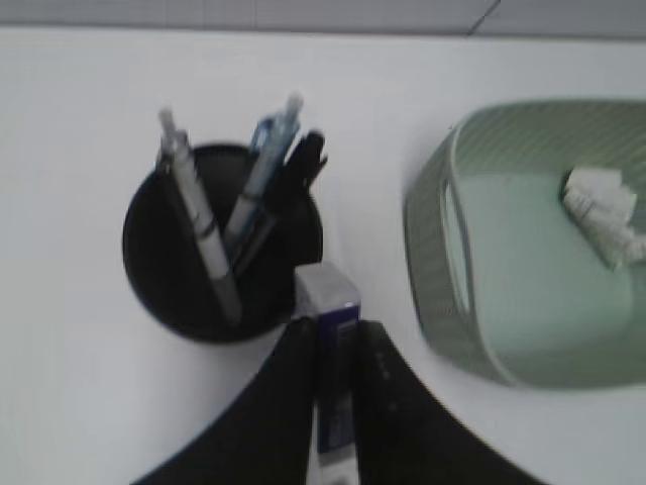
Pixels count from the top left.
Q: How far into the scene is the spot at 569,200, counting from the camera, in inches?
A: 14.1 in
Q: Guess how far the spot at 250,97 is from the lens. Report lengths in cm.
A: 33.1 cm
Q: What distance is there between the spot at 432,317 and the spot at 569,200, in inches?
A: 5.8 in
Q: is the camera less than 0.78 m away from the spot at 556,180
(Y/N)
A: Y
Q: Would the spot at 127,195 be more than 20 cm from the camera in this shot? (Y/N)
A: Y
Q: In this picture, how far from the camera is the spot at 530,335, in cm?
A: 33.8 cm
